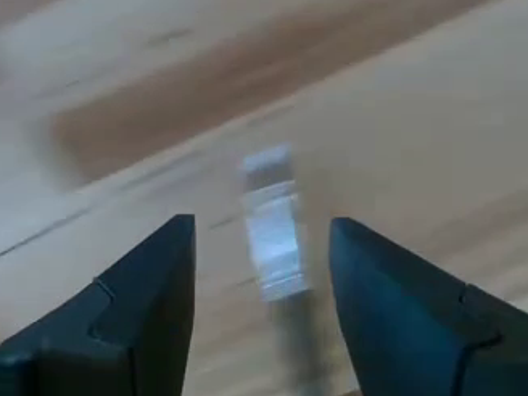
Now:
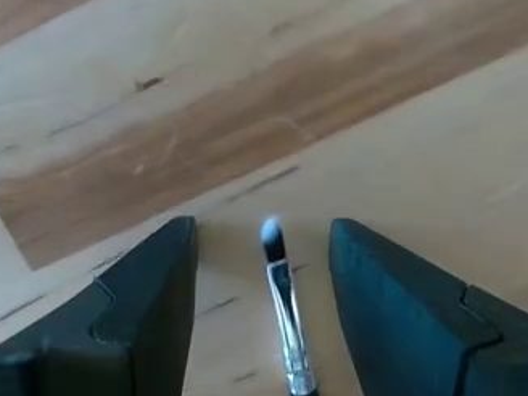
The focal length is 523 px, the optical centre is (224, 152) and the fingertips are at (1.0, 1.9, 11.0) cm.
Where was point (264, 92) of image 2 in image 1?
[266, 39]
